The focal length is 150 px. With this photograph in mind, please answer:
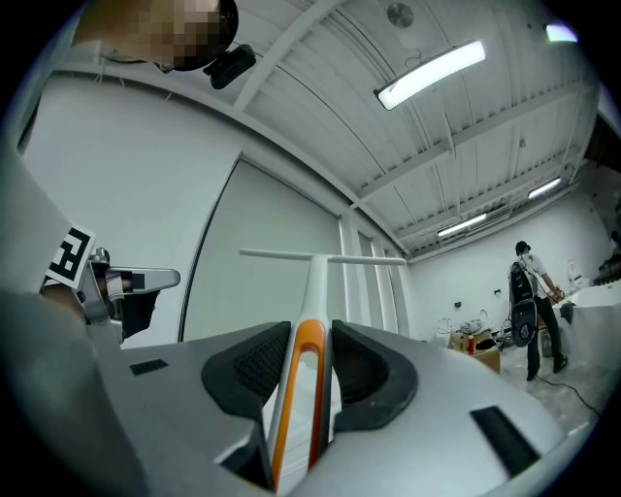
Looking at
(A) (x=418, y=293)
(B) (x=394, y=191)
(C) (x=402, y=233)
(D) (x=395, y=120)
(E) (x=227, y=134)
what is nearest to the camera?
(E) (x=227, y=134)

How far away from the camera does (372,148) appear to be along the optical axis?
146.3cm

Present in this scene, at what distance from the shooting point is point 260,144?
123.3 cm

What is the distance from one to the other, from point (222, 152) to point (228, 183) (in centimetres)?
25.2

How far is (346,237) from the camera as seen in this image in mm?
1908

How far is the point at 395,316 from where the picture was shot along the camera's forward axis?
200.3 cm

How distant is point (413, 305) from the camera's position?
315.2 cm

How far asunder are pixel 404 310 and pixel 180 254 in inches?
133.09

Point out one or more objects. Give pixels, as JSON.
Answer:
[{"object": "orange-trimmed handle", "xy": [315, 281]}]

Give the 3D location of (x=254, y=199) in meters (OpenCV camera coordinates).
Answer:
(-0.489, -0.414, 1.182)

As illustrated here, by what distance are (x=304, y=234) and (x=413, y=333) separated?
10.416 feet

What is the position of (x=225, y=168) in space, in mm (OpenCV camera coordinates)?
(-627, -578, 906)

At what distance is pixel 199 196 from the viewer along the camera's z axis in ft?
2.387

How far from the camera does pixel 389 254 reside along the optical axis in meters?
3.001

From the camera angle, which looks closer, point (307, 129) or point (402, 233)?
point (307, 129)

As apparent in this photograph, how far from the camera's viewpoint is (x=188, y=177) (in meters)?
0.703

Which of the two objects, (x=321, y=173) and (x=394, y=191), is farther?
(x=394, y=191)

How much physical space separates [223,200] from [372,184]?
1844mm
